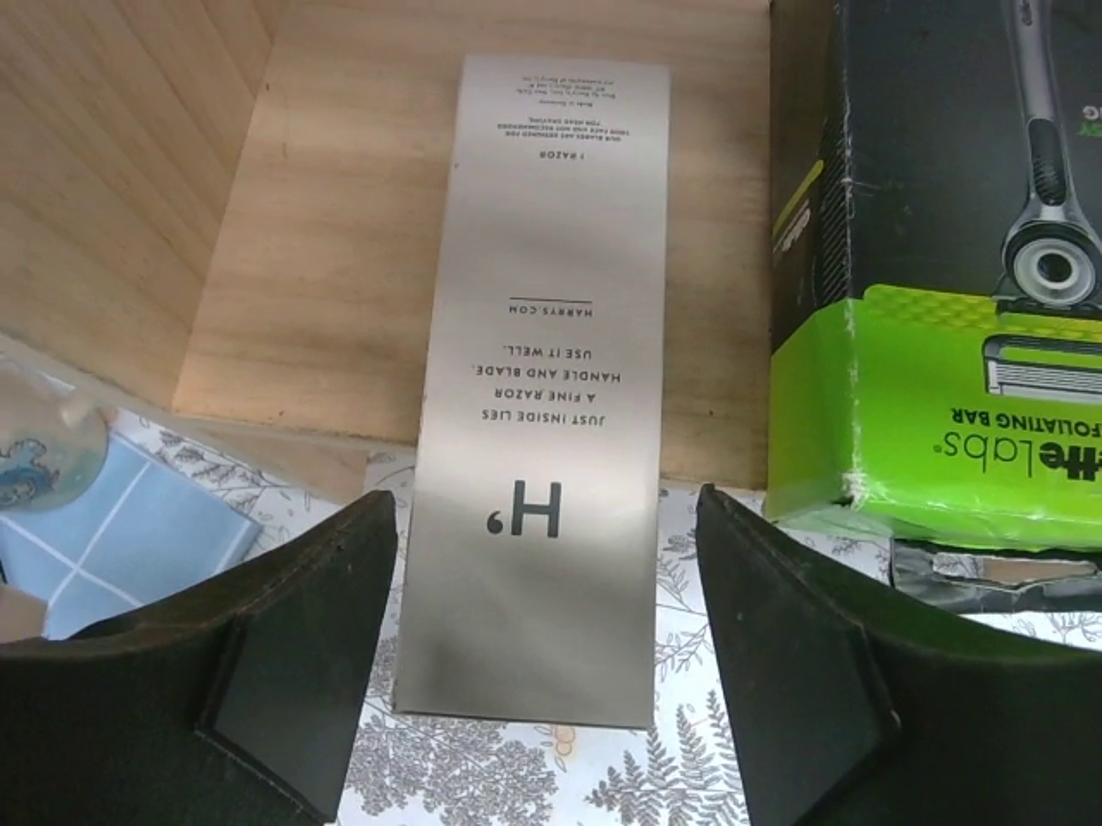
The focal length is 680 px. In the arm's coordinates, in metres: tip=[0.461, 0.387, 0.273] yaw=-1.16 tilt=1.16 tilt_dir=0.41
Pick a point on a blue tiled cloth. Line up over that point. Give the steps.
Blue tiled cloth: pixel (147, 534)
Spot straight below the gripper: (545, 508)
Gap right in the image ≈ -0.231 m
Gap up in the image ≈ 0.023 m, after correcting for the viewing angle (in raw pixels, the point is below the landing spot)
Image right, in the arm's axes = (cos(yaw), sin(yaw)) = (cos(-1.16), sin(-1.16)) = (0.399, -0.917)
Image up, in the arm's axes = (-sin(yaw), cos(yaw)) = (0.917, 0.399)
Move = gap right * image right + gap up * image up = -0.231 * (0.399, -0.917) + 0.023 * (0.917, 0.399) = (-0.071, 0.221) m
Goal = tip + move = (0.461, 0.387) + (-0.071, 0.221) = (0.390, 0.608) m
Length of the move = sqrt((-0.071)^2 + 0.221^2) = 0.232 m
Lined up before the move (within 0.02 m)? 0.232 >= 0.02, so no
